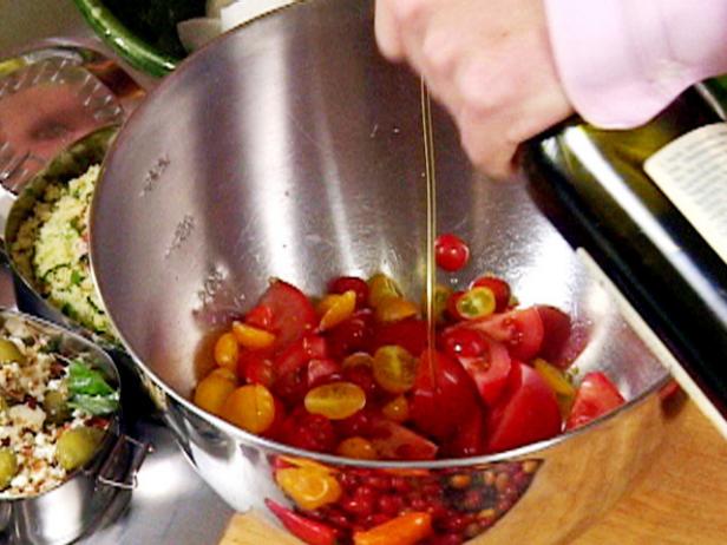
Query: I'd like to know the width of the green olive @ column 78, row 446.
A: 3.6 cm
B: 2.0 cm
Result: B
Query: I'd like to know the width of the red tomato wedge @ column 523, row 412.
A: 2.9 cm
B: 4.3 cm
Result: B
Query: hmm, the green olive @ column 78, row 446 or the stream of olive oil @ column 429, row 220, which one is actually larger
A: the stream of olive oil
B: the green olive
Result: A
Query: The stream of olive oil @ column 429, row 220 from the red tomato wedge @ column 523, row 412, distance?
A: 10.1 cm
B: 16.8 cm
Result: B
